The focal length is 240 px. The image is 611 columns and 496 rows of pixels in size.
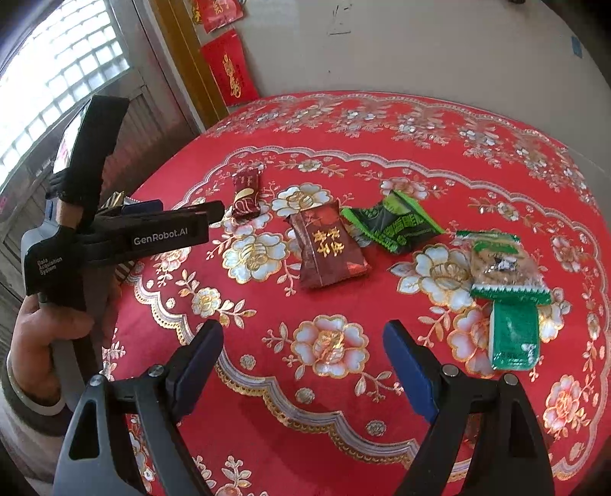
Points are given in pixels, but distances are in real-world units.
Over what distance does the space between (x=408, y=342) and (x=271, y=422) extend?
0.331ft

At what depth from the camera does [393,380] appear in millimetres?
123

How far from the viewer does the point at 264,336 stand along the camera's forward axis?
0.528 feet

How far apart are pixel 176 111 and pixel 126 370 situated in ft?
2.473

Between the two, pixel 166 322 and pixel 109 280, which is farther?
pixel 166 322

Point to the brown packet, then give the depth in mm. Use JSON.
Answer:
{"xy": [328, 244], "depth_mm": 174}

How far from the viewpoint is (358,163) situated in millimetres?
256

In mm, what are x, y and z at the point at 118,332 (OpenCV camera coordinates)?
(-205, 83, 191)

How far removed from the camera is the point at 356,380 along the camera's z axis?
129mm

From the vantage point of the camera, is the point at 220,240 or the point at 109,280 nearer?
the point at 109,280

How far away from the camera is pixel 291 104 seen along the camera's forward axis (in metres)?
0.457

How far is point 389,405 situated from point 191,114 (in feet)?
2.844

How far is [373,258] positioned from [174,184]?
346 millimetres

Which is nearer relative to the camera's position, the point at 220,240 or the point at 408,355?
the point at 408,355

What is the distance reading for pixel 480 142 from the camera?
0.794 feet

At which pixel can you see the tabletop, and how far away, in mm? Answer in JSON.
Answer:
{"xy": [344, 382], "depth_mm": 130}

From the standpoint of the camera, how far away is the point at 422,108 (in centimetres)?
33.1

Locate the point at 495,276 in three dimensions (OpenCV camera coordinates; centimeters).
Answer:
(12.1, 1.2, 11.2)

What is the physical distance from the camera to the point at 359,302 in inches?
6.29
